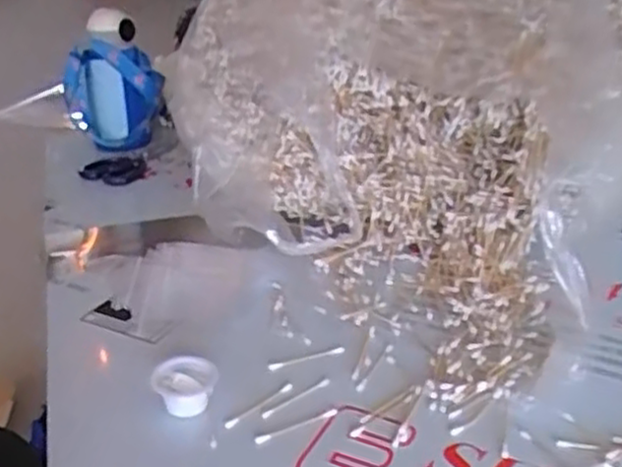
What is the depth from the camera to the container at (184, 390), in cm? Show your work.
Edges: (149, 380), (217, 380)
True size across the line of sight ≈ 5.6 cm
Size in the image = 217 − 149 = 68 px
Focal length ≈ 750 px
Depth = focal length × true size ÷ size in the image = 750 × 5.6 ÷ 68 = 61.8 cm
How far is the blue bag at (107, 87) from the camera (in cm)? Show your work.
Edges: (103, 39), (103, 150)
True size across the line of sight ≈ 17.7 cm
Size in the image = 150 − 39 = 111 px
Depth = focal length × true size ÷ size in the image = 750 × 17.7 ÷ 111 = 119.6 cm
